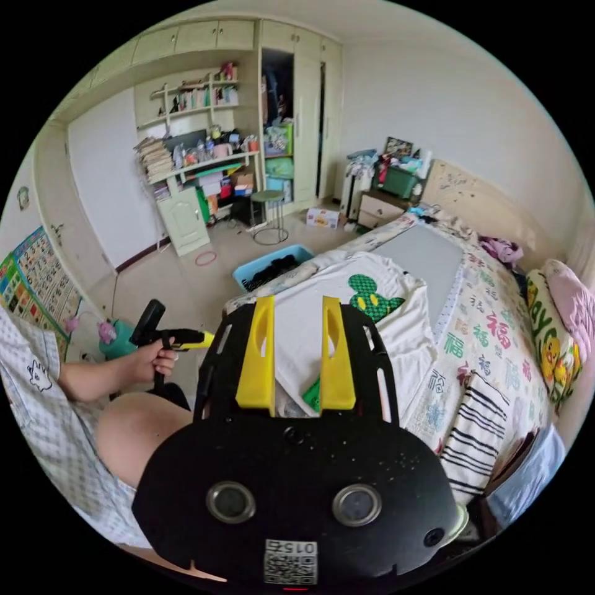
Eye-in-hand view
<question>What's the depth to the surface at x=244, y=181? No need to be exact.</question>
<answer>1.9 metres</answer>
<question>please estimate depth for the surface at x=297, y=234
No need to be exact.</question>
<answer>2.2 metres</answer>
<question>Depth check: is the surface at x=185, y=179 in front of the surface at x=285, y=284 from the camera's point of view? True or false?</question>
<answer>False</answer>
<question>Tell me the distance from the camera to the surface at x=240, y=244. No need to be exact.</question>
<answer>2.0 metres</answer>
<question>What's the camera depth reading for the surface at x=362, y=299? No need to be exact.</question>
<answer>0.7 metres</answer>
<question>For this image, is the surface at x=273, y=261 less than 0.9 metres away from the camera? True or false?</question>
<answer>False</answer>
